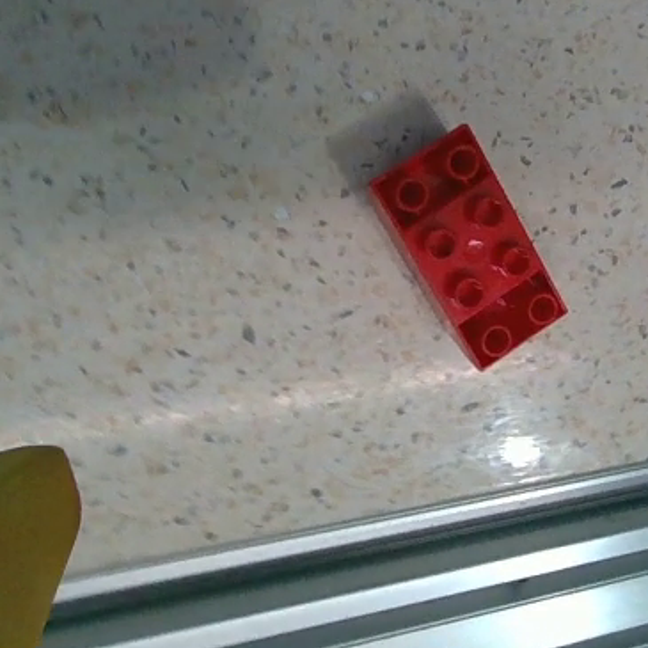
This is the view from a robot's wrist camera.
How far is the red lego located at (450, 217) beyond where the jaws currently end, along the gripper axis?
0.102 meters
